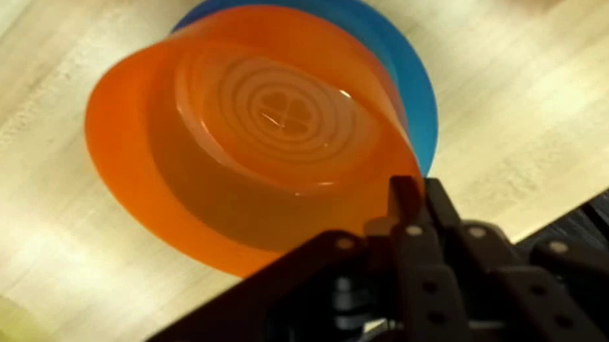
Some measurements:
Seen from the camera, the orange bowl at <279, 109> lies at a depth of 198 mm.
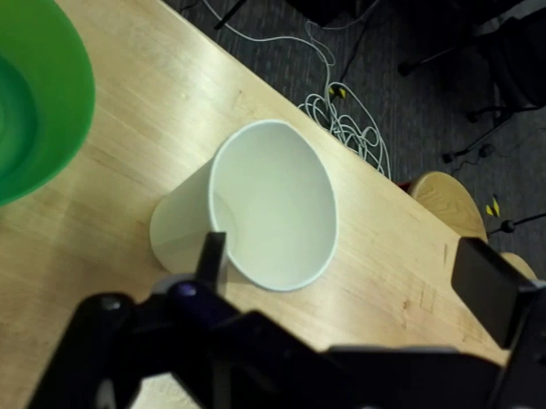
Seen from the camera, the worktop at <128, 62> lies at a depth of 265 mm.
